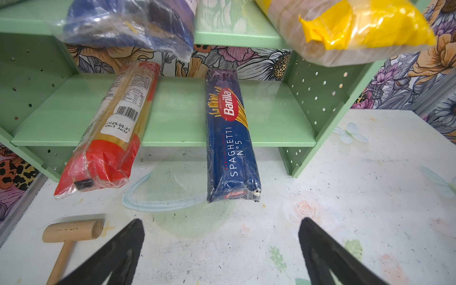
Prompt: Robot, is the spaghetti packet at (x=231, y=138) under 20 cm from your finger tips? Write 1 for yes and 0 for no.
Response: 1

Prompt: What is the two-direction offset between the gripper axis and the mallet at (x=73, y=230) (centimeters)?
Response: left: 23.4 cm, then down: 15.2 cm

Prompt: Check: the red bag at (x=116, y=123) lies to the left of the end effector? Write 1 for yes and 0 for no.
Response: 1

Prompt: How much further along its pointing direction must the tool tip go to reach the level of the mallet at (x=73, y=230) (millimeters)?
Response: 107 mm

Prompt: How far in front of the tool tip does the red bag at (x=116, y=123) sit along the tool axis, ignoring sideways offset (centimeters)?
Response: 14.1 cm

